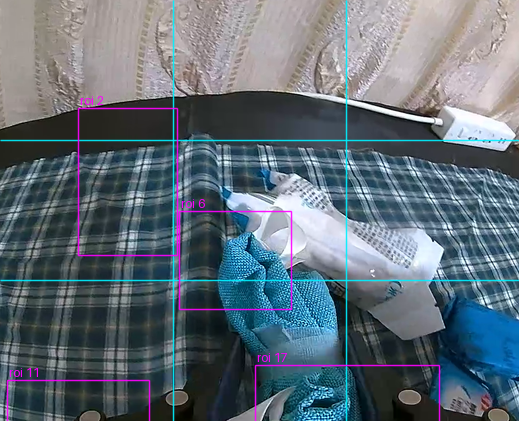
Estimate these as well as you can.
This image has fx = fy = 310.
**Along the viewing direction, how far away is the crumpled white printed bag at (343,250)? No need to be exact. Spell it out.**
one hundred fifty-one millimetres

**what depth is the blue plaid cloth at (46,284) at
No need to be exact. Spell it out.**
one hundred fifty-five millimetres

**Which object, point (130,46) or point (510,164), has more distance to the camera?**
point (510,164)

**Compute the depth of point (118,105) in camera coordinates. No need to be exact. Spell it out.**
two hundred ninety-eight millimetres

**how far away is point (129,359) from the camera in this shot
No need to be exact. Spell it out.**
one hundred thirty-four millimetres

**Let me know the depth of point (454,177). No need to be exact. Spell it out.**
two hundred ninety-two millimetres

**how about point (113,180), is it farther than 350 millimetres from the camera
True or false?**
false

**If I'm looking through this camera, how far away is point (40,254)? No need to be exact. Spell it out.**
one hundred sixty-nine millimetres

